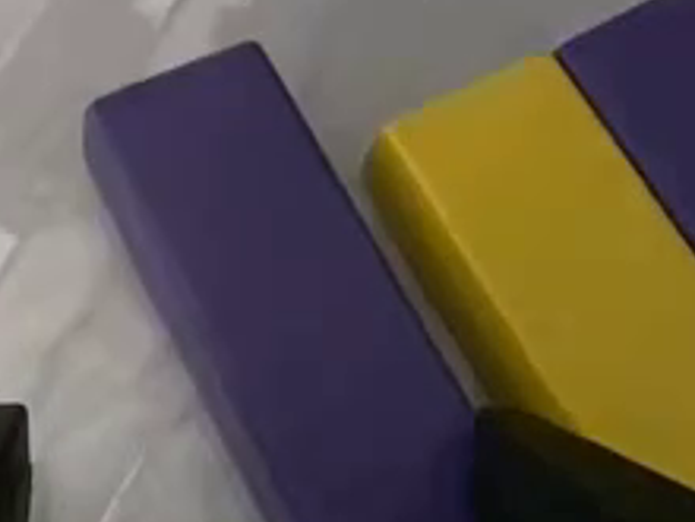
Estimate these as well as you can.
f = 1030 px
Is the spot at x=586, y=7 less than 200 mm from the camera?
yes
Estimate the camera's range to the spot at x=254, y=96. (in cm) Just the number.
12.2
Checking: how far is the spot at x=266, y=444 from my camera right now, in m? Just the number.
0.109
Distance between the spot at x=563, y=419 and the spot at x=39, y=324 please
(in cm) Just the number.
6.3
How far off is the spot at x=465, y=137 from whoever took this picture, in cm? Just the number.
12.8
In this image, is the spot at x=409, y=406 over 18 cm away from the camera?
no
